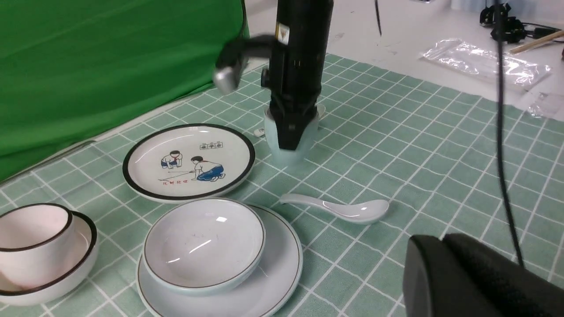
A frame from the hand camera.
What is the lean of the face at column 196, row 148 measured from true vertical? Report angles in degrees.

89 deg

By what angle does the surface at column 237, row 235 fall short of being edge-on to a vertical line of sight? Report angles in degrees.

43 deg

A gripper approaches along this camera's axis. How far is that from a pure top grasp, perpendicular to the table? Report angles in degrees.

54 deg

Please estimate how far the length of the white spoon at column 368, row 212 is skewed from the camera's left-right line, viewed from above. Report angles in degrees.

13 deg

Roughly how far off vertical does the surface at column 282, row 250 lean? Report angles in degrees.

71 deg

